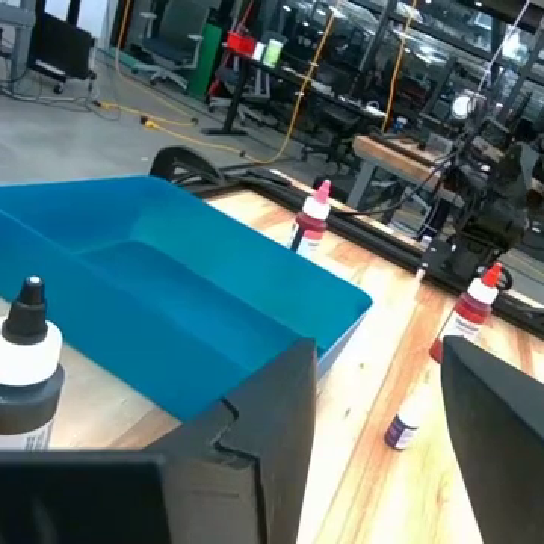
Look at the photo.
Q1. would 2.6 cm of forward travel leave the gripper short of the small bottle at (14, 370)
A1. yes

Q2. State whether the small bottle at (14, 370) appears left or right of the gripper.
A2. left

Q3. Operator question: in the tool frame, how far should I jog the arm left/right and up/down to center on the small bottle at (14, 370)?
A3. left 13.0 cm, down 3.8 cm

